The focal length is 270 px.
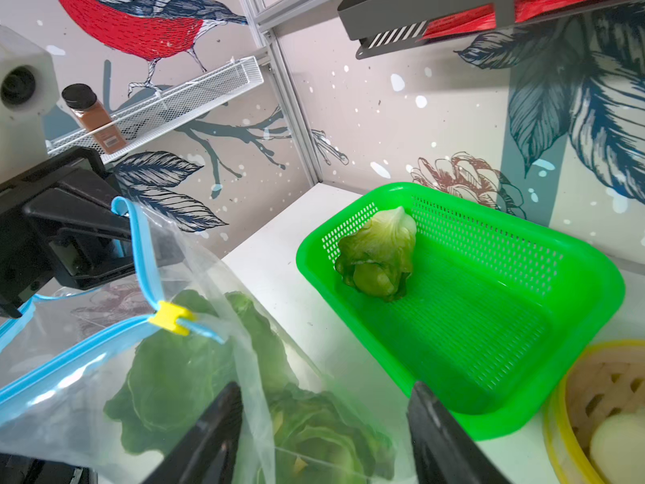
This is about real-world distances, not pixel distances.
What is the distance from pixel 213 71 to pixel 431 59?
0.466m

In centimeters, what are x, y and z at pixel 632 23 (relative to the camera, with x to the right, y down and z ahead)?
(34.4, -22.6, 29.8)

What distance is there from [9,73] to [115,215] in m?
0.074

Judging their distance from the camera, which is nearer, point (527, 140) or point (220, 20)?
point (527, 140)

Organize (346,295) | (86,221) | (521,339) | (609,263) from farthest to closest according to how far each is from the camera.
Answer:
(346,295)
(521,339)
(609,263)
(86,221)

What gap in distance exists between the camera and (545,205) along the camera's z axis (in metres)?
0.459

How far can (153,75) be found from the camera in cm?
58.7

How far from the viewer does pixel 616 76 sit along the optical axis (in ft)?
1.080

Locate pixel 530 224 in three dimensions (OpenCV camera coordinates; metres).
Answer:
(0.276, -0.022, 0.360)

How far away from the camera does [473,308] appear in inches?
15.88

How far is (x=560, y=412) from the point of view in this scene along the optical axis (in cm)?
24.4

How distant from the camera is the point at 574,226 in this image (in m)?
0.441

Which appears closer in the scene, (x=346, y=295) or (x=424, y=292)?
(x=424, y=292)

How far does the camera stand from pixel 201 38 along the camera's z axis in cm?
61.9

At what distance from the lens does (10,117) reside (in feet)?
0.429

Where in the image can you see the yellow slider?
(171, 318)

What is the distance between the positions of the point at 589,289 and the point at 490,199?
25.8 cm

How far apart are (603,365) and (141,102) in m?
0.835
